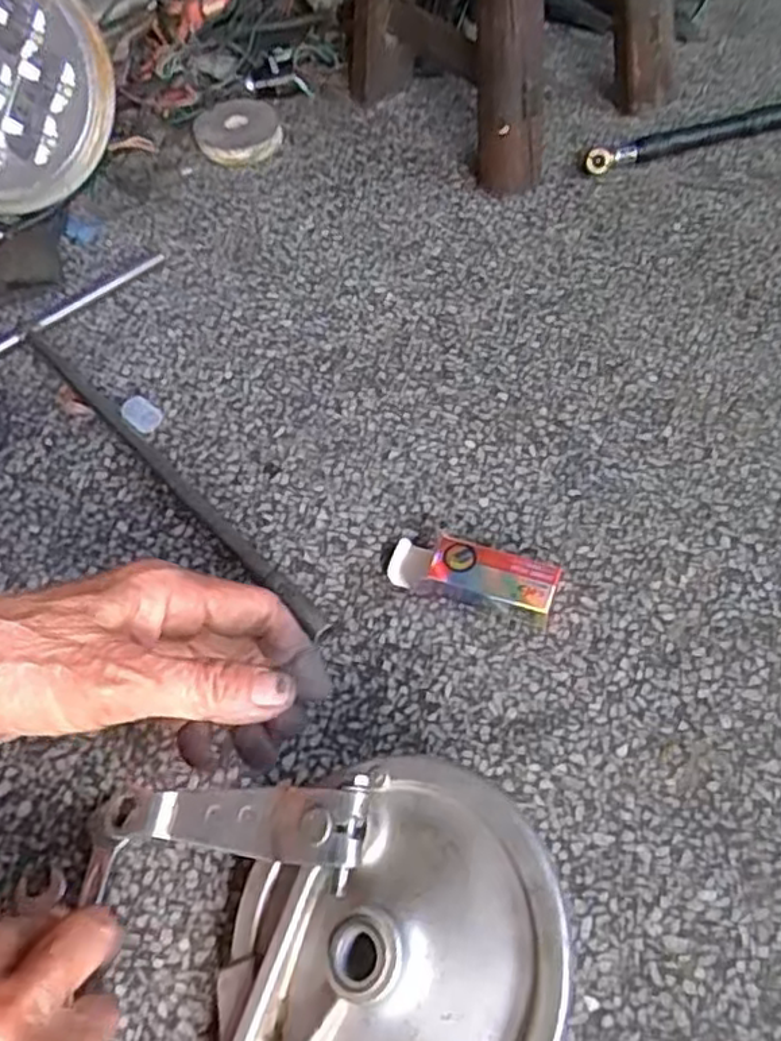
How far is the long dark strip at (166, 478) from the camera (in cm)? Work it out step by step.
Endpoints: (27, 335), (323, 632)
True size ≈ 23.3 cm
Size in pixels = √((323 - 27)² + (632 - 335)²) = 419 px
Focal length ≈ 790 px
Distance from the camera = focal length × true size / size in pixels = 790 × 23.3 / 419 = 43.9 cm
